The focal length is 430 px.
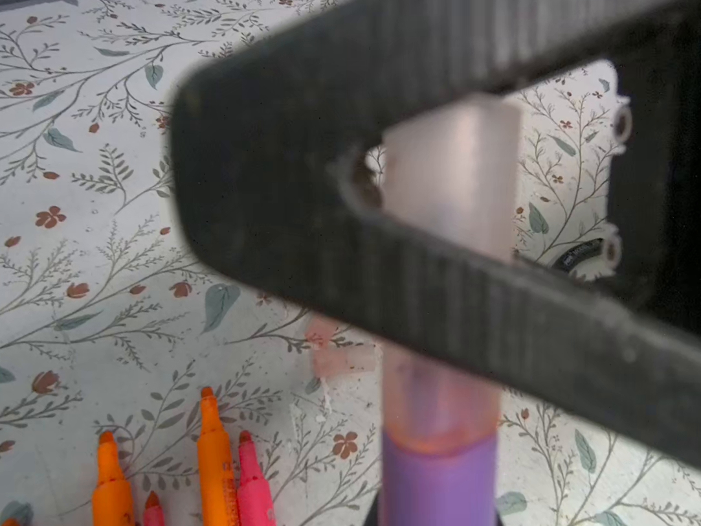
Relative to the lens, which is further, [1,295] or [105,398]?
[1,295]

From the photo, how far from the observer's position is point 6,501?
228 millimetres

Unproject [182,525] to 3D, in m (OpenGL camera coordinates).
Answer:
(-0.076, -0.116, -0.224)

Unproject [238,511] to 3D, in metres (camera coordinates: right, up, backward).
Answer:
(-0.050, -0.110, -0.221)

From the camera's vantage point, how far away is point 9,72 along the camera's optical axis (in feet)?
1.288

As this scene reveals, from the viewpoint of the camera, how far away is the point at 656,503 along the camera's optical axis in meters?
0.227

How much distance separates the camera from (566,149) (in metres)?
0.398

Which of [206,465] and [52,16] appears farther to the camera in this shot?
[52,16]

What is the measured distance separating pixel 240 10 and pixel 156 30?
0.277ft

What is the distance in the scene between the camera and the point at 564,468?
0.237 meters

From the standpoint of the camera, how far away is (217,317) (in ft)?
0.929

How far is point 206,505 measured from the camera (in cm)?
21.9

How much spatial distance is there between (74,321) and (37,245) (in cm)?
6.0

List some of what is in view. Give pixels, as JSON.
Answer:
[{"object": "loose cap", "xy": [342, 353]}, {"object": "translucent pen cap", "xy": [450, 186]}]

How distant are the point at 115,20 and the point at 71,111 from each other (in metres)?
0.125

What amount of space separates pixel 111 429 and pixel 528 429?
0.225m

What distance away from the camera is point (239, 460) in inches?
9.18
